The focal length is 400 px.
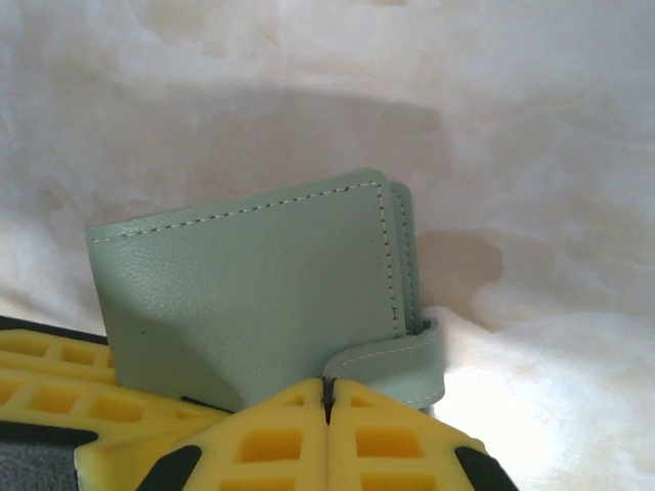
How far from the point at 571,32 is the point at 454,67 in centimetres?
2.8

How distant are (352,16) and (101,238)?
0.293 ft

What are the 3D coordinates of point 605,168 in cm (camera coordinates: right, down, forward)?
(7.0, -2.1, 10.1)

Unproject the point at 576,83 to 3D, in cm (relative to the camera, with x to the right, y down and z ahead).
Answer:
(6.2, -4.2, 9.9)

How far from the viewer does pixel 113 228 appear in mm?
97

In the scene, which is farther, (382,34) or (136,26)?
(136,26)

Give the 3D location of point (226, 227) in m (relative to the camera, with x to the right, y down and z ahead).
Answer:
(-0.025, -0.005, 0.099)

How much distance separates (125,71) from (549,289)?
15.2 cm

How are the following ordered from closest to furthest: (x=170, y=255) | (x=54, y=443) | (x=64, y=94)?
(x=54, y=443) → (x=170, y=255) → (x=64, y=94)

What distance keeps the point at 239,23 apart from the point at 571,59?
0.305 ft

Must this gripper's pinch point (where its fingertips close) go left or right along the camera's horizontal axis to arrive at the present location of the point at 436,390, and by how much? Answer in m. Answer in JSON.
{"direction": "right", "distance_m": 0.029}

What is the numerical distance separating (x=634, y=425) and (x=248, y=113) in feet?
0.471

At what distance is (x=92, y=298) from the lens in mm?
161

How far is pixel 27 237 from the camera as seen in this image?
0.166m

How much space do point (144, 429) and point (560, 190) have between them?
0.114 m

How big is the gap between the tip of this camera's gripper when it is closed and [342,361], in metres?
0.014

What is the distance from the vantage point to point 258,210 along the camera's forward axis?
3.96 inches

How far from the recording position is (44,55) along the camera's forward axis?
146mm

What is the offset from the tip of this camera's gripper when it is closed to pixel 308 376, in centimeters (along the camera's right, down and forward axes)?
(-0.6, -0.1, 1.4)

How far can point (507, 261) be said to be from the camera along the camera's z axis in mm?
112

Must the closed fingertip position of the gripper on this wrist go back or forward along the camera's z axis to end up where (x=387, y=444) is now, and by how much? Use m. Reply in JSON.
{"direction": "back", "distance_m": 0.022}

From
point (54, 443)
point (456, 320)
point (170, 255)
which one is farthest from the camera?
point (456, 320)

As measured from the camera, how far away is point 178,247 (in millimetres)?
97

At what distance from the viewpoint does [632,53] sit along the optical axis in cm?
9.5

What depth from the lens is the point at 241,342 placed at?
10.3cm

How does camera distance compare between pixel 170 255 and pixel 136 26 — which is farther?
pixel 136 26

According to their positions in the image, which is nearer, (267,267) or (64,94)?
(267,267)
